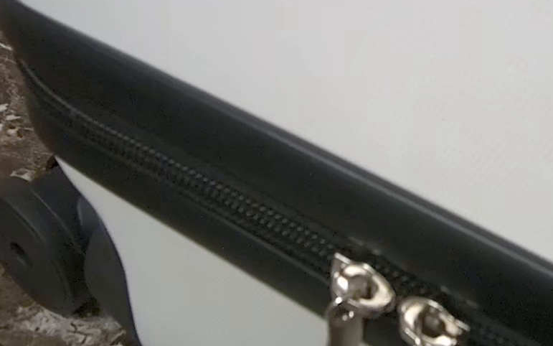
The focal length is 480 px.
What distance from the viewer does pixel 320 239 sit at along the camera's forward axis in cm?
9.5

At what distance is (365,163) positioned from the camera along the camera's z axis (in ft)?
0.280

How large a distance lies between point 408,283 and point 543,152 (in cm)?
3.4

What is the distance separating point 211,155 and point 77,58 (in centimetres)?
3.8

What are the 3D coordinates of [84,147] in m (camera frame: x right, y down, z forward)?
(-0.043, -0.006, 0.132)

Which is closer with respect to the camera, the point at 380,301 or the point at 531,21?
the point at 531,21

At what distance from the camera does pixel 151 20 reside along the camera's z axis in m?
0.108

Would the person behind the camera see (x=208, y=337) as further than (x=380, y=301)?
Yes

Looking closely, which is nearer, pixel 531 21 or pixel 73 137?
pixel 531 21

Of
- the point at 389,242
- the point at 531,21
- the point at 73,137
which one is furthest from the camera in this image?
the point at 73,137

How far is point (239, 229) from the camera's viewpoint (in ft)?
0.352

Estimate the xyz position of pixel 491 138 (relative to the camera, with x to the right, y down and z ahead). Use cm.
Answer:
(3.4, -0.5, 7.0)

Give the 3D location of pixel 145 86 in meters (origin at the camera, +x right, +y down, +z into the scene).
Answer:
(-0.025, -0.017, 0.111)

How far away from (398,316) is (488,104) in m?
0.041

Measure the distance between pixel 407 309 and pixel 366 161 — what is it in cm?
2.6

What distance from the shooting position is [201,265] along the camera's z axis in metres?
0.133

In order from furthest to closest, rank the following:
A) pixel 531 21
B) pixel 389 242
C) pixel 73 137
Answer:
1. pixel 73 137
2. pixel 389 242
3. pixel 531 21

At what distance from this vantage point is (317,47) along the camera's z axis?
0.086 metres

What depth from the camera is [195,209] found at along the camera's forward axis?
0.114 m

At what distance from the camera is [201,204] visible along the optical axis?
0.368 ft

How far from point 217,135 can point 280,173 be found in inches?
0.61

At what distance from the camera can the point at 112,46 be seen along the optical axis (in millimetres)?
117
